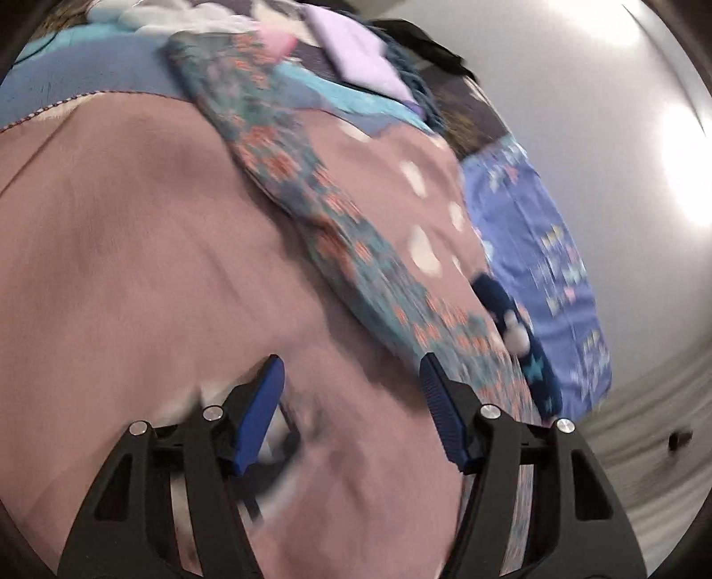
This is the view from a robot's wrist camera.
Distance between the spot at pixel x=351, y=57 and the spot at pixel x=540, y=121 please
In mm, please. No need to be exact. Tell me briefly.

About 1094 millimeters, straight-line.

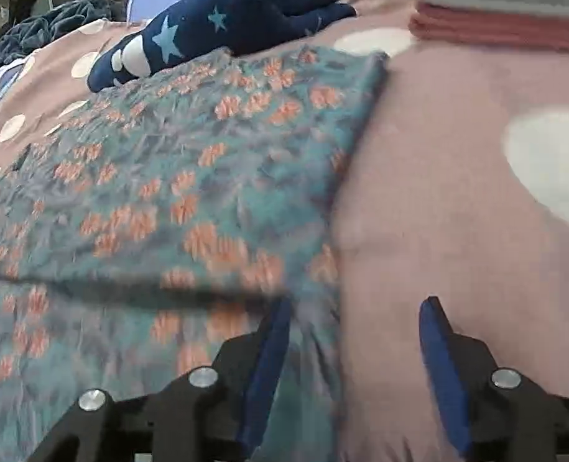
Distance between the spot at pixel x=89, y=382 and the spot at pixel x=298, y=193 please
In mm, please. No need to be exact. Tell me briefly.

About 138 millimeters, straight-line.

